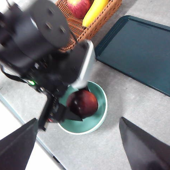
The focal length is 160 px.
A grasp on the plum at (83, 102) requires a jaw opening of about 0.062 meters.
